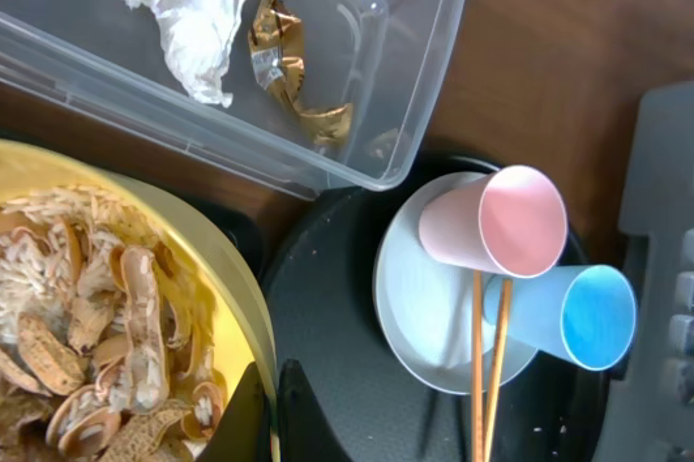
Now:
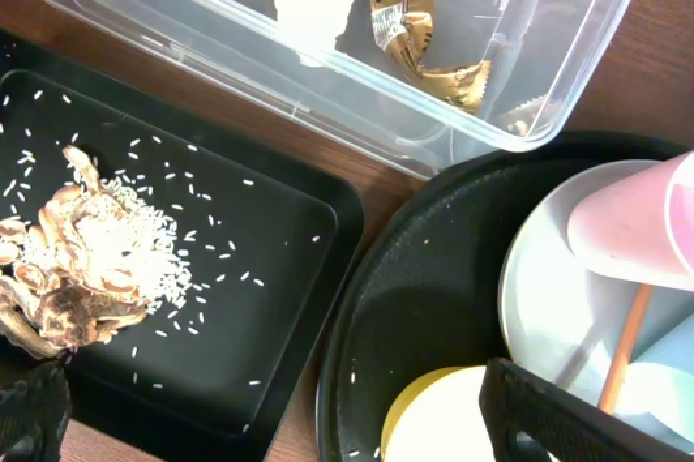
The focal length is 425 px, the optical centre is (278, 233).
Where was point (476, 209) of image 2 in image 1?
[351, 220]
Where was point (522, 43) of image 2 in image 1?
[374, 79]
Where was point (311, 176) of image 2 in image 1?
[212, 209]
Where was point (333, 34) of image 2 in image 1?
[218, 77]
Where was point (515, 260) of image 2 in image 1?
[384, 256]
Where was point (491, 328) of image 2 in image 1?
[369, 315]
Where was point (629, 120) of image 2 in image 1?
[454, 137]
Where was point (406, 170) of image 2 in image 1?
[291, 193]
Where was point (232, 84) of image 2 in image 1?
[125, 123]
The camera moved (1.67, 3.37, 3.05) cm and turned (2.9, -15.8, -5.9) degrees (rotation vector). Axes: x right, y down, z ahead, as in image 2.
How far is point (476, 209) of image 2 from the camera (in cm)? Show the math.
Same point in image 1: (351, 220)
Lens distortion: small
Without the rotation = (351, 220) rotated by (-2.9, 15.8, 5.9) degrees = (481, 256)
Shift in y = 256 - 209 = 47 px
Pixels from centre = 256 - 233 = 23 px
Depth = (focal length * move down - pixels from centre * move ahead) / shift = (425 * 3.37 - 23 * 3.05) / 47 = (1432.25 - 70.15) / 47 = 1362.1 / 47 = 29.0 cm
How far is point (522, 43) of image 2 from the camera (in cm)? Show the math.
Same point in image 1: (374, 79)
Lens distortion: small
Without the rotation = (374, 79) rotated by (-2.9, 15.8, 5.9) degrees = (522, 105)
Shift in y = 105 - 43 = 62 px
Pixels from centre = 105 - 233 = -128 px
Depth = (focal length * move down - pixels from centre * move ahead) / shift = (425 * 3.37 - (-128) * 3.05) / 62 = (1432.25 - (-390.4)) / 62 = 1822.65 / 62 = 29.4 cm
